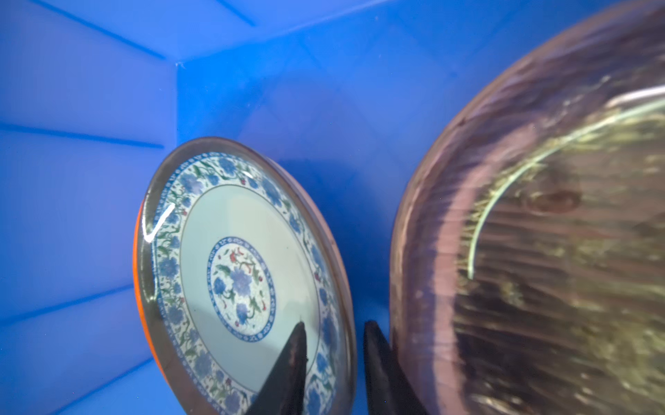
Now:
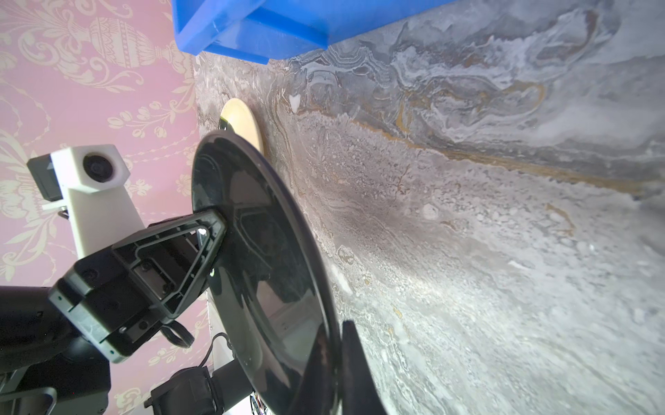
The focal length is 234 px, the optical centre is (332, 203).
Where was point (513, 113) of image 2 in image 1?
out of view
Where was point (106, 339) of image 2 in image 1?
out of view
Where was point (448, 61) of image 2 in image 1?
out of view
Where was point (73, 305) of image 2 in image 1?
out of view
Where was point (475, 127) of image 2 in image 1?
out of view
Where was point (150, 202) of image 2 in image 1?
out of view
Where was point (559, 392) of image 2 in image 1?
out of view
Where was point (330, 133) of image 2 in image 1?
out of view
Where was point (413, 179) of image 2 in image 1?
out of view
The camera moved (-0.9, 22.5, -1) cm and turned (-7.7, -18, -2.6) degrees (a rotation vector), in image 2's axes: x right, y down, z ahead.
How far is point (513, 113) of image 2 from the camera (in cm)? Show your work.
In image 1: out of view, so can't triangulate
Depth by eye ≈ 11.8 cm
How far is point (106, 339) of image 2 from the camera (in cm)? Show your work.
In image 1: out of view, so can't triangulate
Depth by eye ≈ 15.3 cm
